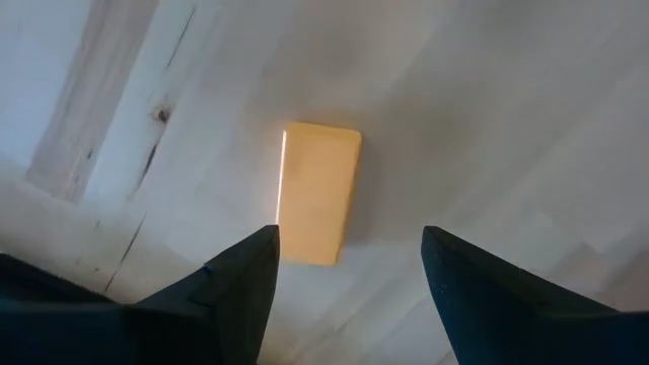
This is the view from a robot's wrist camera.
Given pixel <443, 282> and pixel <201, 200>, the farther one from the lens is pixel <201, 200>.
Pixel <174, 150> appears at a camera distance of 14.1 centimetres.
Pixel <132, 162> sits 14.4 centimetres from the camera.
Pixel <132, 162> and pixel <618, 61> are 19.9 centimetres apart.
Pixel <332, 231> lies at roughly 14.1 centimetres from the camera.
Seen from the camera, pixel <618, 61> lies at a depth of 12.1 centimetres.
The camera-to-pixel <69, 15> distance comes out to 11.9 centimetres.
